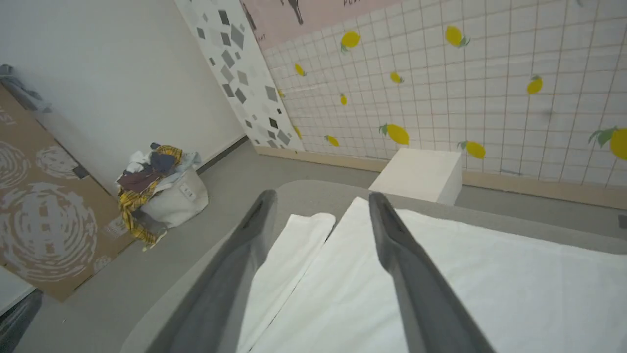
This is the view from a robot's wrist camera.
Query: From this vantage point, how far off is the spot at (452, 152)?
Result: 2.7 feet
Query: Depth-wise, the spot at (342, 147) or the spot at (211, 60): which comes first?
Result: The spot at (342, 147)
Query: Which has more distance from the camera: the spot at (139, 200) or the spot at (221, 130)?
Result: The spot at (221, 130)
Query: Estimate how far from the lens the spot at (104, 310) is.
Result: 3.6 feet
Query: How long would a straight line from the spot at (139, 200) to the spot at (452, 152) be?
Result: 5.1 feet
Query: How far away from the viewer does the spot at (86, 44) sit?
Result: 4.3 feet
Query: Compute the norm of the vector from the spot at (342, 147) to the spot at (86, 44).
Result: 5.2 feet
